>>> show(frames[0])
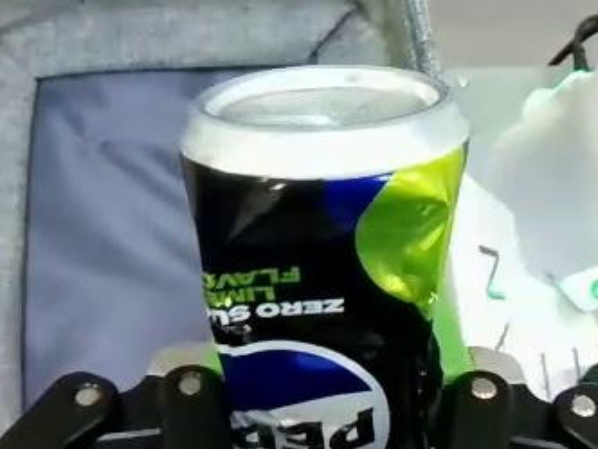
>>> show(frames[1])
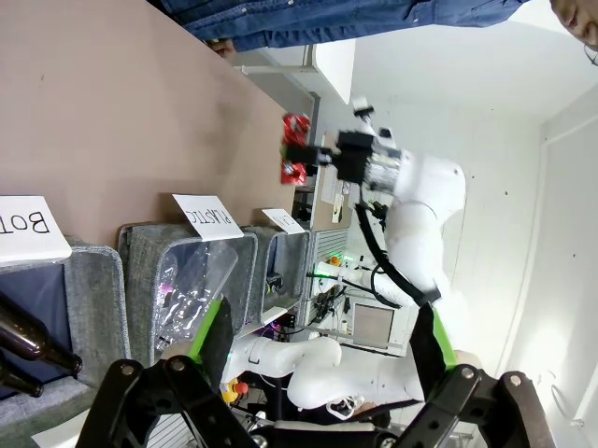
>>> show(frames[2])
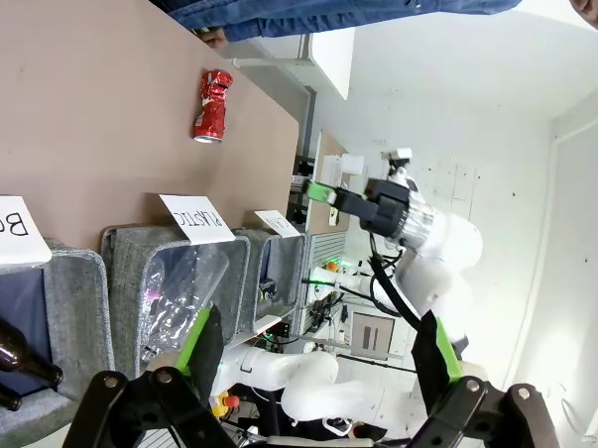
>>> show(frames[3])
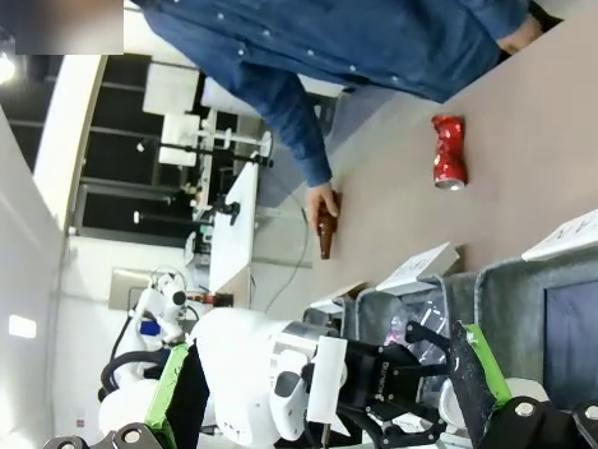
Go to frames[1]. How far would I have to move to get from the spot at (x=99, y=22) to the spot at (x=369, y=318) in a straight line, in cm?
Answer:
That's roughly 274.7 centimeters.
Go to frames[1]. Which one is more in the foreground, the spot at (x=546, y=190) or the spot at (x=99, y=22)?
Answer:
The spot at (x=99, y=22), it seems.
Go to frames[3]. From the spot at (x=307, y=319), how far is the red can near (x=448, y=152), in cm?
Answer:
They're about 59.5 centimeters apart.
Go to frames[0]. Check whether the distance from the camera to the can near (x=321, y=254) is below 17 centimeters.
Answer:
yes
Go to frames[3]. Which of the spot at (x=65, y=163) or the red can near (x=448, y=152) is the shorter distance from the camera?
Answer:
Pretty sure it's the red can near (x=448, y=152).
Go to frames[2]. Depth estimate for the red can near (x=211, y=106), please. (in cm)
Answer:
It's 60.3 centimeters away.
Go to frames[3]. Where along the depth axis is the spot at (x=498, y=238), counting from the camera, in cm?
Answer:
Roughly 66.6 centimeters.
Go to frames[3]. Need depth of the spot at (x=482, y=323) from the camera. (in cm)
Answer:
Maybe 54.2 centimeters.
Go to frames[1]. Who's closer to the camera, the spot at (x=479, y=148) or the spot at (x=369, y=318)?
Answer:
The closer one is the spot at (x=369, y=318).
